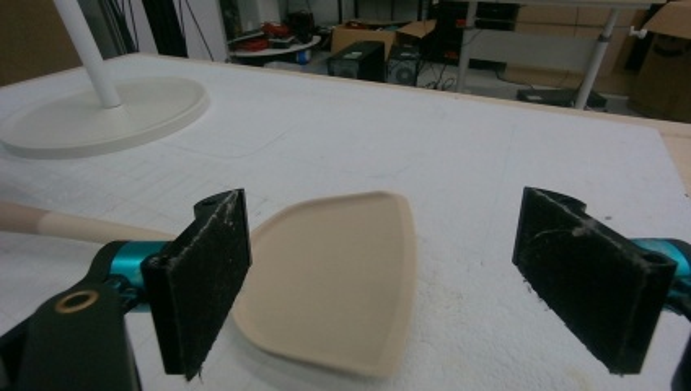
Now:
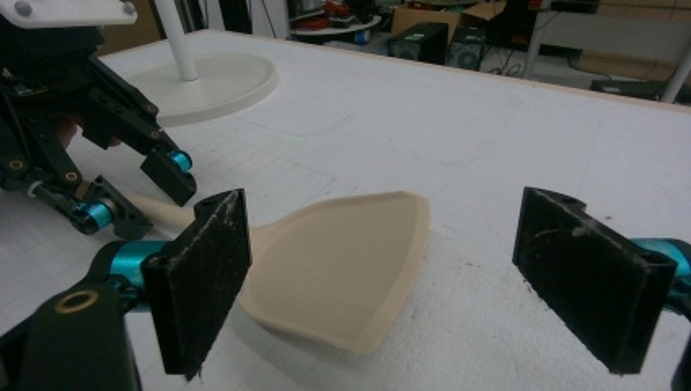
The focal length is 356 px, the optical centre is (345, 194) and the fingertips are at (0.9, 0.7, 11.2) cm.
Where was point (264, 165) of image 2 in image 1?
[193, 190]
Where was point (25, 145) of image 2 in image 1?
out of view
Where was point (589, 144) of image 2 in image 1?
[506, 149]
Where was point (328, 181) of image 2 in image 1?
[259, 202]
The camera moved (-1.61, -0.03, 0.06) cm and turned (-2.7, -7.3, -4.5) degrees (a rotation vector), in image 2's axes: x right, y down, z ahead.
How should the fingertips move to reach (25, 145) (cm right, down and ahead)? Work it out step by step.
In image 1: out of view, so can't triangulate
Depth ~ 18.4 cm
Right of the camera ~ -16.7 cm
Down from the camera ~ -2.6 cm
Offset = (right, down, depth) - fingertips = (-16.7, -2.6, 18.4) - (0.9, 0.7, 11.2) = (-17.6, -3.3, 7.2) cm
If I closed now, would that point be between the fingertips? no
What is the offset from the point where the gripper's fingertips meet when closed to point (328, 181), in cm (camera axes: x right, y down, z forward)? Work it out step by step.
In image 1: (259, 202)
Lens distortion: small
With the camera's turn undone = (259, 202) rotated by (2.7, 7.3, 4.5) degrees = (306, 180)
Parallax in x = 306 - 328 = -22 px
Pixels from centre = 306 - 345 = -39 px
Depth = (focal length * move right - pixels from centre * move ahead) / parallax = (356 * (-1.61) - (-39) * 0.06) / (-22) = (-573.16 - (-2.34)) / (-22) = -570.82 / (-22) = 25.9 cm
Right of the camera = (x - centre x) * depth / focal length = (328 - 345) * 25.9 / 356 = -1.2 cm
Down from the camera = (y - centre y) * depth / focal length = (181 - 194) * 25.9 / 356 = -0.9 cm
Offset = (right, down, depth) - fingertips = (-1.2, -0.9, 25.9) - (0.9, 0.7, 11.2) = (-2.1, -1.6, 14.7) cm
If I closed now, would that point be between the fingertips? no
